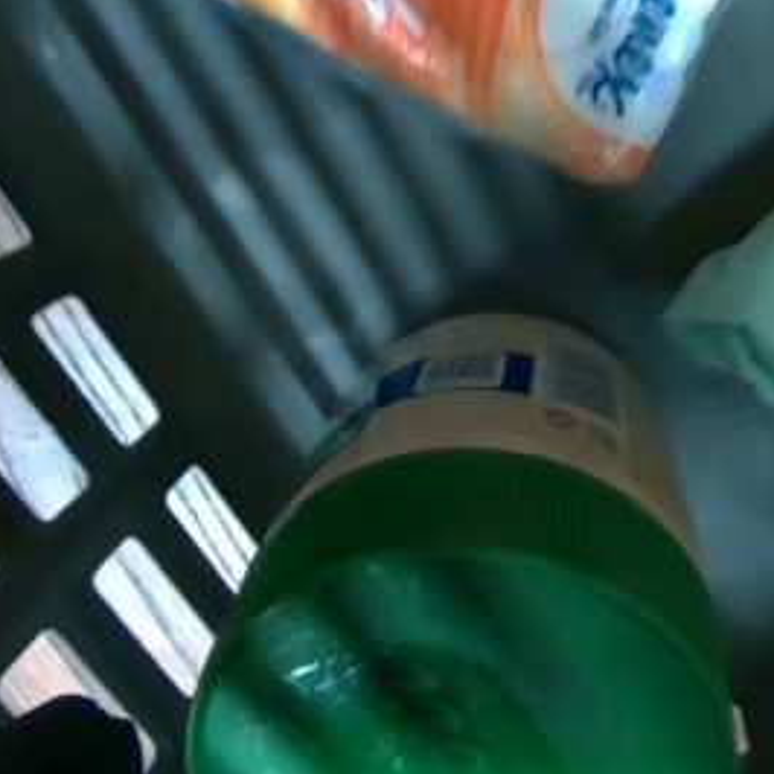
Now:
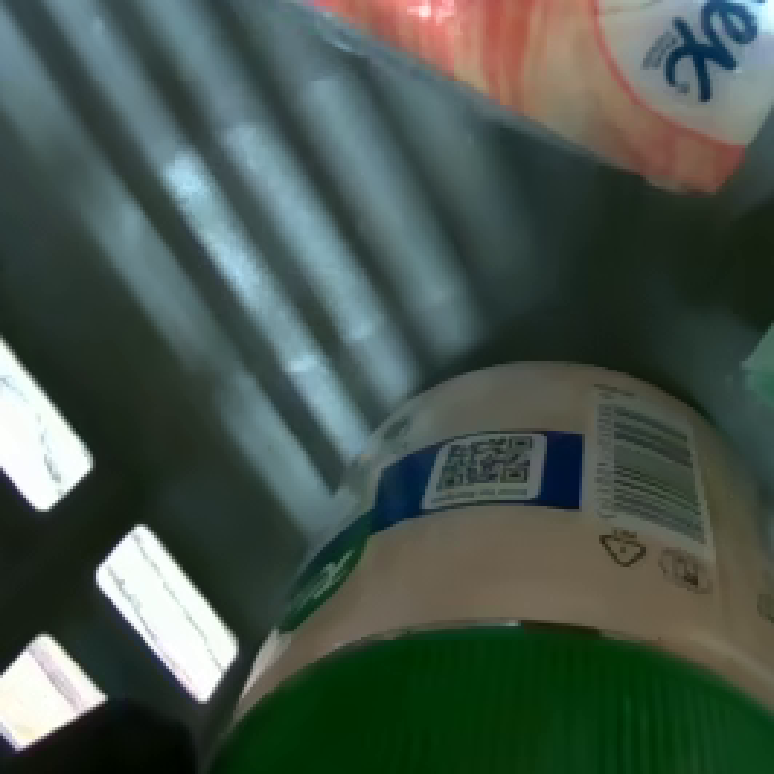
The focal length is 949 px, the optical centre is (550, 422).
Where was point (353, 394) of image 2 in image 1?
[361, 363]
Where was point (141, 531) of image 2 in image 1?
[196, 469]
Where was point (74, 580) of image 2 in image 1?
[149, 500]
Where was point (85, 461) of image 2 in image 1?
[154, 412]
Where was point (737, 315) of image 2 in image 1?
[656, 287]
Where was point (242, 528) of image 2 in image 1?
[272, 478]
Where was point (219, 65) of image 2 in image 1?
[259, 107]
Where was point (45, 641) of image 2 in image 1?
[126, 551]
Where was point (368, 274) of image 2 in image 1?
[372, 266]
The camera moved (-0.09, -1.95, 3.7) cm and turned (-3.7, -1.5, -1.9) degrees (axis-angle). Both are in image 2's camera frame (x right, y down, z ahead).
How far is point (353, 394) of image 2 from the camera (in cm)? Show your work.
Same point in image 1: (361, 363)
Lens distortion: small
With the camera's turn undone = (361, 363) rotated by (3.7, 1.5, 1.9) degrees = (389, 296)
Disparity in y = 296 - 394 = -98 px
Pixels from centre = 296 - 422 = -126 px
Depth = (focal length * move down - pixels from centre * move ahead) / disparity = (949 * (-1.95) - (-126) * 3.7) / (-98) = (-1850.55 - (-466.2)) / (-98) = -1384.35 / (-98) = 14.1 cm
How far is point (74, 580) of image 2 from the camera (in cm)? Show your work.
Same point in image 1: (149, 500)
Lens distortion: small
With the camera's turn undone = (149, 500) rotated by (3.7, 1.5, 1.9) degrees = (178, 425)
Disparity in y = 425 - 580 = -155 px
Pixels from centre = 425 - 422 = 3 px
Depth = (focal length * move down - pixels from centre * move ahead) / disparity = (949 * (-1.95) - 3 * 3.7) / (-155) = (-1850.55 - 11.1) / (-155) = -1861.65 / (-155) = 12.0 cm
